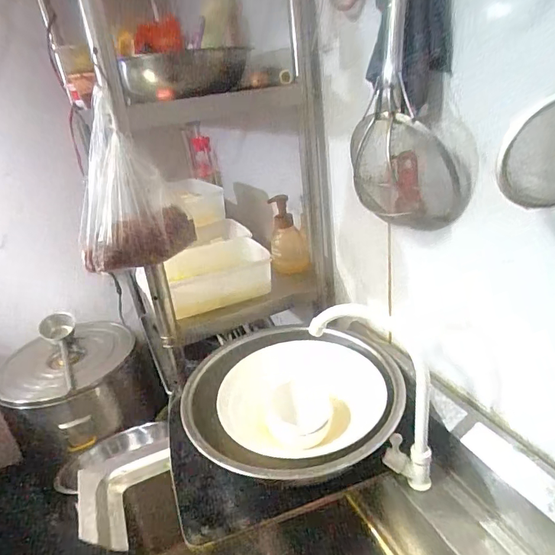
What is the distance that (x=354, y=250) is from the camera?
954mm

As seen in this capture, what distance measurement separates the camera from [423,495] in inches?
26.74

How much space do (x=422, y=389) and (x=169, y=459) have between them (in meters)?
0.463

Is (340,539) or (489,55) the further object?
(340,539)

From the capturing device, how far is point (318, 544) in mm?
808

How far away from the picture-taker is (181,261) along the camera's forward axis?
1.018 m

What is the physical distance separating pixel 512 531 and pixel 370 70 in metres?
0.675

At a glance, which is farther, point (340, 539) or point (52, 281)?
point (52, 281)

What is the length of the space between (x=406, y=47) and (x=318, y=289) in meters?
0.588

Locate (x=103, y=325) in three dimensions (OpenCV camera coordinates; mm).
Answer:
(-677, 187, 1682)

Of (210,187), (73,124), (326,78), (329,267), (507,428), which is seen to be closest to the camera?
(507,428)

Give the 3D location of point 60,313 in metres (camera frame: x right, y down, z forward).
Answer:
(-0.806, 0.133, 1.610)

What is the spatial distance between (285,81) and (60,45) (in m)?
0.763

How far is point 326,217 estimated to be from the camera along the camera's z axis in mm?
962

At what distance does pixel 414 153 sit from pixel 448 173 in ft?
0.232

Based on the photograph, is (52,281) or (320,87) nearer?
(320,87)

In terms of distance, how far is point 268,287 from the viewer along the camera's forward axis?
0.949 m

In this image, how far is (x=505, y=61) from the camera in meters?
0.514

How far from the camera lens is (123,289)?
173.9 centimetres

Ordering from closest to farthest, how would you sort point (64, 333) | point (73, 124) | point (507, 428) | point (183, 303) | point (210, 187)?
point (507, 428)
point (183, 303)
point (210, 187)
point (73, 124)
point (64, 333)

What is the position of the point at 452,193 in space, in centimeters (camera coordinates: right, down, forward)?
(24.5, -11.7, 60.6)

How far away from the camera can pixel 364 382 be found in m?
0.819

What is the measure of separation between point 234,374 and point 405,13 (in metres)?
0.639
